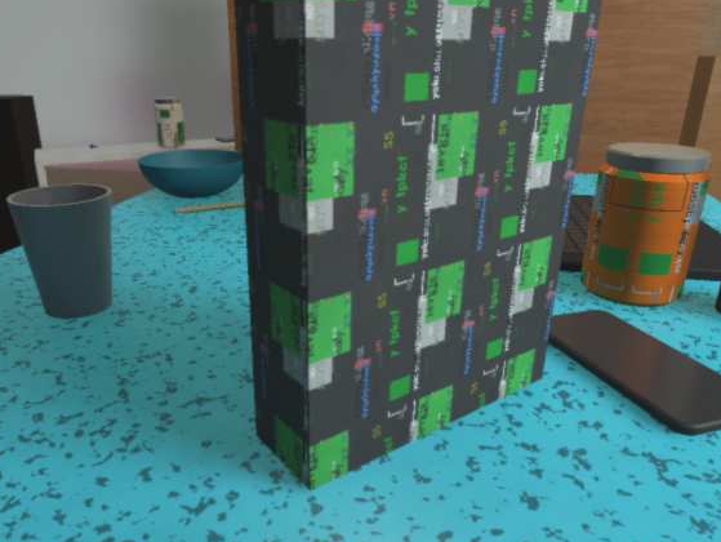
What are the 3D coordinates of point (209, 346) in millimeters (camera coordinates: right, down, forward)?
(-118, 59, 446)

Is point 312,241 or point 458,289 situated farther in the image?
point 458,289

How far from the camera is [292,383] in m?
0.29

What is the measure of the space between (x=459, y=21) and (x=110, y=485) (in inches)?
11.41

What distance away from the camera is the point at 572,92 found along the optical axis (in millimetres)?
340

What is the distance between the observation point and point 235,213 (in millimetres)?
815

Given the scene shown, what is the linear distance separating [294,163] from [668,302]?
42.2 cm

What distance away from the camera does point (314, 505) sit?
11.53 inches

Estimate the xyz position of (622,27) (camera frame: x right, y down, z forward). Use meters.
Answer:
(0.475, -0.443, 1.110)

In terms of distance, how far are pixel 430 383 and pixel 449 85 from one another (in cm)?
16.3

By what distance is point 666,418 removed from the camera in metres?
0.37

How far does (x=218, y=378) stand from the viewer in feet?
1.32

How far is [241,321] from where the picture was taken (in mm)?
489

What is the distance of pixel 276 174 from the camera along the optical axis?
0.861ft

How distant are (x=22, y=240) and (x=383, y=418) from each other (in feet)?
1.11
